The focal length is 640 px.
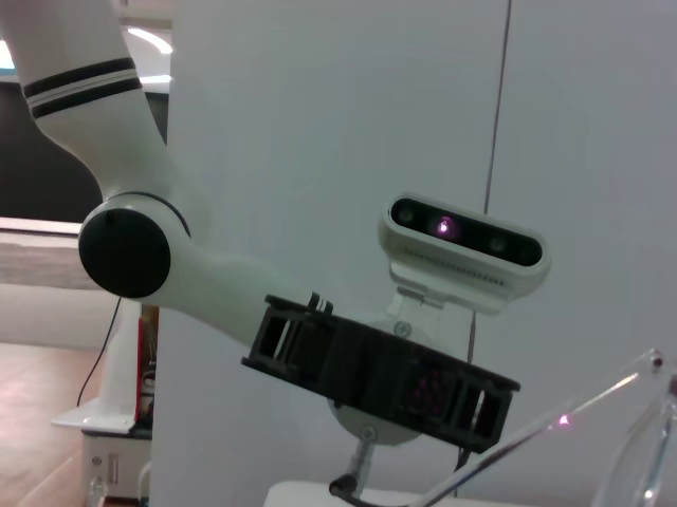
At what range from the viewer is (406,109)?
0.710 m

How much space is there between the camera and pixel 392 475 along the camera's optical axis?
75.5cm

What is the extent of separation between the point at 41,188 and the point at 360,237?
3047 mm

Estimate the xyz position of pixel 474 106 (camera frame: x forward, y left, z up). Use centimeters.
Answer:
(70.6, -14.1, 16.4)

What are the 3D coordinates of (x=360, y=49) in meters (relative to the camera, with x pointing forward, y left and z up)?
(0.706, -0.016, 0.227)

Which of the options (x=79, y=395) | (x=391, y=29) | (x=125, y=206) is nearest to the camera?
(x=125, y=206)

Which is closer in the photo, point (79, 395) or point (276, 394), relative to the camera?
point (276, 394)

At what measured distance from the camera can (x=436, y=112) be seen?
708 millimetres

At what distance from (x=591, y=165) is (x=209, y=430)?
0.528 m

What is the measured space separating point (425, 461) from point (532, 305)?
22.0 cm

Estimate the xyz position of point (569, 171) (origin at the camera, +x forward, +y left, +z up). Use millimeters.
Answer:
(708, -246, 92)

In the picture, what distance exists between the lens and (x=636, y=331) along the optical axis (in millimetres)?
724

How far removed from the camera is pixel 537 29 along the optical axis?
0.693 metres

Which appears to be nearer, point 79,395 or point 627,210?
point 627,210

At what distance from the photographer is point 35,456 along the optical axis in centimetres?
177.0

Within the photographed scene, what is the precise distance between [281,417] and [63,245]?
9.494 feet

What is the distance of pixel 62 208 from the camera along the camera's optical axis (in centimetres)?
328.4

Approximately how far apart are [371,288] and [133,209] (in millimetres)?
383

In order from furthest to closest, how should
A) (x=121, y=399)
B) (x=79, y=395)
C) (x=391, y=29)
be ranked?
(x=79, y=395) → (x=121, y=399) → (x=391, y=29)

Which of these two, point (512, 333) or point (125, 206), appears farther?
point (512, 333)

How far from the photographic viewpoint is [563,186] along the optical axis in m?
0.710

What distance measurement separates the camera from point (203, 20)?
2.324ft

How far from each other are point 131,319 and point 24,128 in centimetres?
228.4
